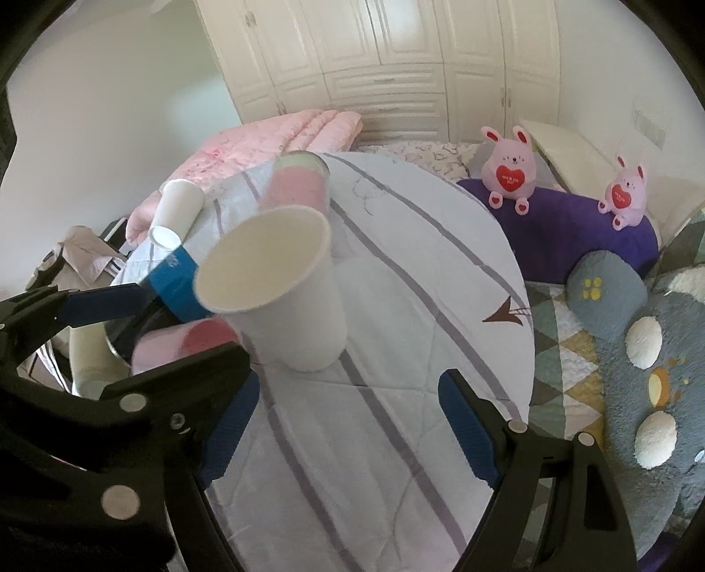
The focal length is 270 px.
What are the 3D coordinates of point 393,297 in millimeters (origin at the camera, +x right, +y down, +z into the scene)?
(33, -3, 194)

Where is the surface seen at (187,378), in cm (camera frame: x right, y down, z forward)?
(-4.6, 2.2, 6.7)

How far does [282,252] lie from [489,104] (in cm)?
187.8

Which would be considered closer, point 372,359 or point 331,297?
point 331,297

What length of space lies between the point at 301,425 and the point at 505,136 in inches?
78.24

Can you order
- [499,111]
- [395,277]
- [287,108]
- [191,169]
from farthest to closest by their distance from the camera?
[287,108], [499,111], [191,169], [395,277]

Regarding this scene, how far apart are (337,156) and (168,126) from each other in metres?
2.67

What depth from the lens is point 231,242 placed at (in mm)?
137

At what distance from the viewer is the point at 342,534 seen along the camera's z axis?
0.351 feet

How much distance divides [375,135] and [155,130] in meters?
2.04

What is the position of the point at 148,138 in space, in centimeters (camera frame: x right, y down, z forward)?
(-183.1, -150.9, 165.5)

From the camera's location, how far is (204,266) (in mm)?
128

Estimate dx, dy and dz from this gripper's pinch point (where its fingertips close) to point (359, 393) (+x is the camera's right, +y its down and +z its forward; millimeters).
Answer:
(6, 19, 29)

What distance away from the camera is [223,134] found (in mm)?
1316

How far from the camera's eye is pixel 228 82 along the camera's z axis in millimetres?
1437

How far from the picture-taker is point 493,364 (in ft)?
0.49

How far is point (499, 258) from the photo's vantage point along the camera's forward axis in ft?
0.65

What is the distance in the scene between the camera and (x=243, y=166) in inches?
35.23

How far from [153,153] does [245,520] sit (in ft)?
9.35

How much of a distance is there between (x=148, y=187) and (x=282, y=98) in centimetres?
148.3

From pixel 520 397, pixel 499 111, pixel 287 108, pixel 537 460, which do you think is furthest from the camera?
pixel 287 108

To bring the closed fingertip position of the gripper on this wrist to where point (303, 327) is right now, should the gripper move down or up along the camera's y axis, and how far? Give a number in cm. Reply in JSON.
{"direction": "up", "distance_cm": 2.4}

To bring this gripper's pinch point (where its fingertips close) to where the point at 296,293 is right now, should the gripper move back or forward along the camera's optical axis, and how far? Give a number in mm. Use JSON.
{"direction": "back", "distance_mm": 21}

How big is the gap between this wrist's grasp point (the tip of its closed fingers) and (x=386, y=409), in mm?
39

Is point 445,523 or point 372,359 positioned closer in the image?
point 445,523

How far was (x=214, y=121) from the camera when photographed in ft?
7.26

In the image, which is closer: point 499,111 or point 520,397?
point 520,397
